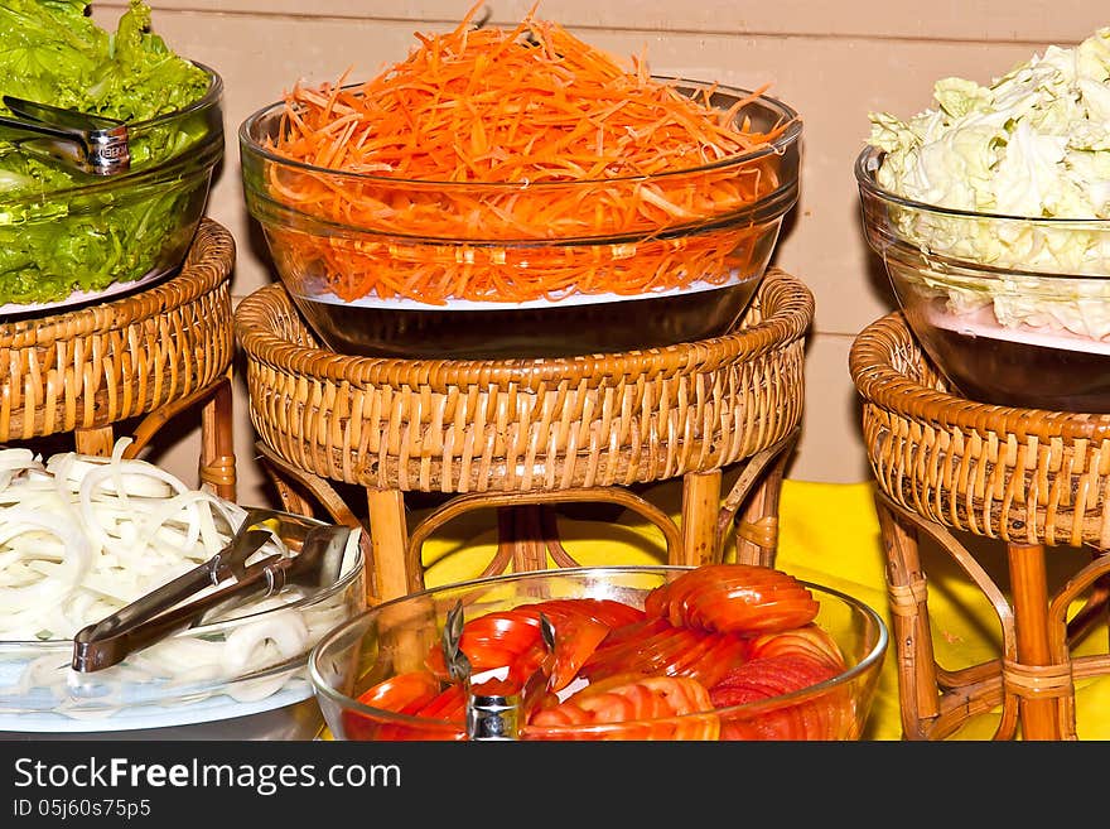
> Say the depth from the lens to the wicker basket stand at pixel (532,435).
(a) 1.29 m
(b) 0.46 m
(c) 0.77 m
a
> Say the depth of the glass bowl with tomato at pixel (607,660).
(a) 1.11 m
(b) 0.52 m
a
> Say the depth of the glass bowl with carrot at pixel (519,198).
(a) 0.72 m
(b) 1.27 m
b
